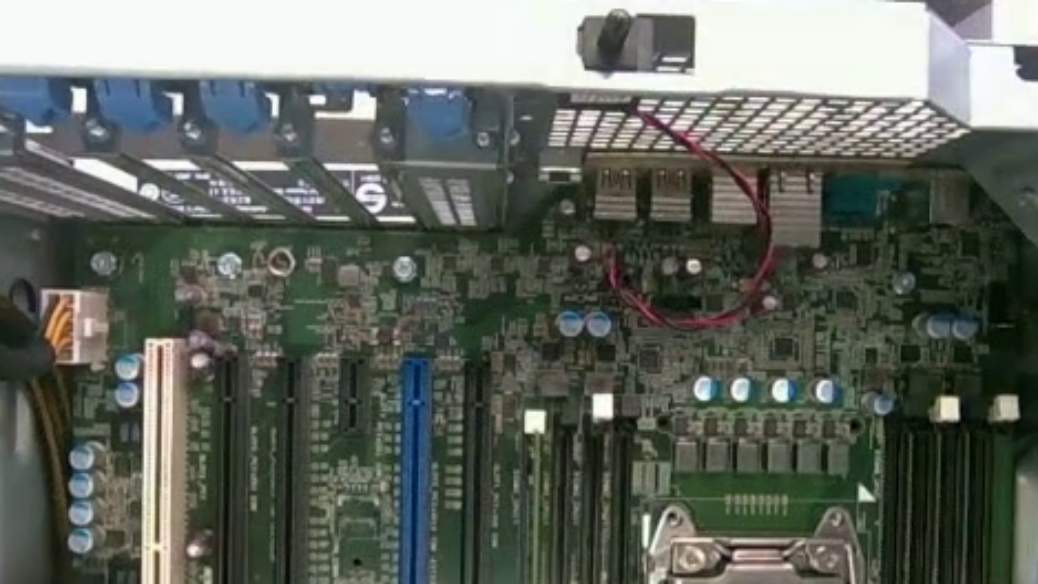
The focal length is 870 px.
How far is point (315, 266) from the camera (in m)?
0.296
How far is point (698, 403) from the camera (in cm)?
30.1
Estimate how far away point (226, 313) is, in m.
0.296
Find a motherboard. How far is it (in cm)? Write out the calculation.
Pixel: (395, 461)
Endpoints: (77, 535), (946, 483)
Span in the image = √((946 - 77)² + (535 - 483)²) = 871 px
True span ≈ 29.6 cm
Depth = focal length × true span / span in the image = 870 × 29.6 / 871 = 29.6 cm
